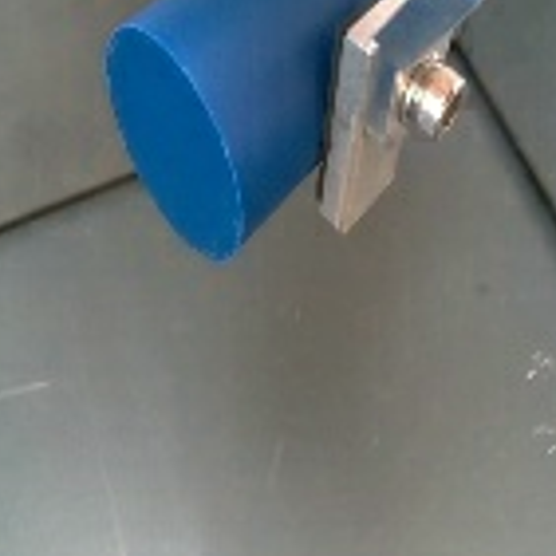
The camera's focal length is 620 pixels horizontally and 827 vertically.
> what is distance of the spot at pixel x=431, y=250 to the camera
The depth is 32.7 centimeters.
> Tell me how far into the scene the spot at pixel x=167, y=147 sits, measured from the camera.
It's about 12.5 centimeters away.
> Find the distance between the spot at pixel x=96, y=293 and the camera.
About 30.6 centimeters from the camera.
